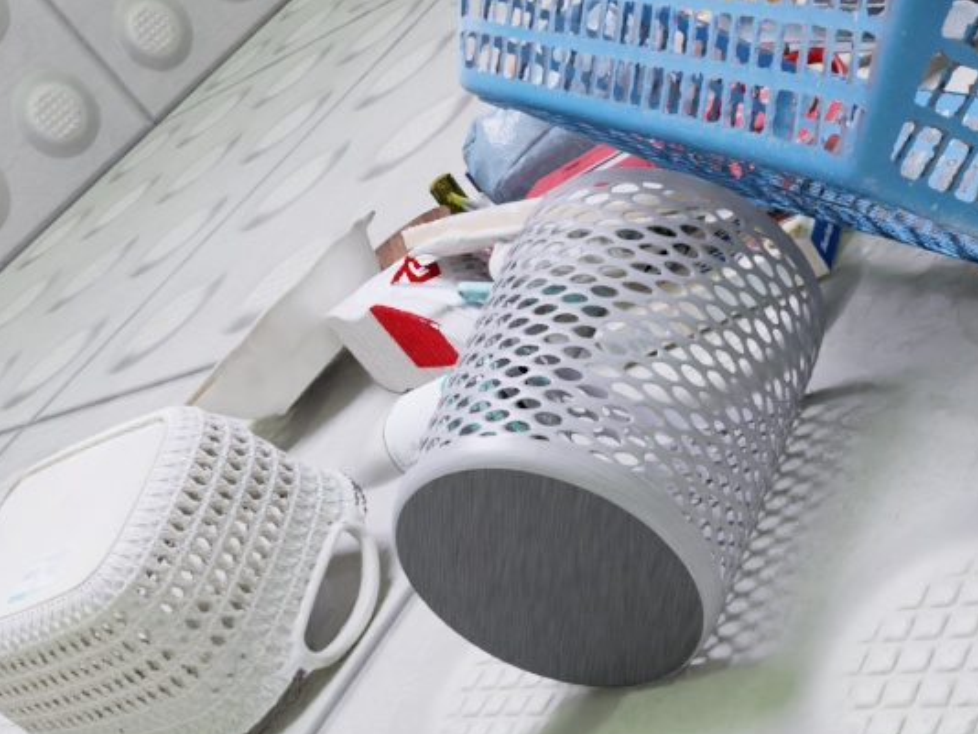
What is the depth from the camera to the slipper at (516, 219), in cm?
104.3
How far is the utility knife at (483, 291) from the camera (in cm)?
104.3
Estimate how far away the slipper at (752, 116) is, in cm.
104.6
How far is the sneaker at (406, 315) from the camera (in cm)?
112.8
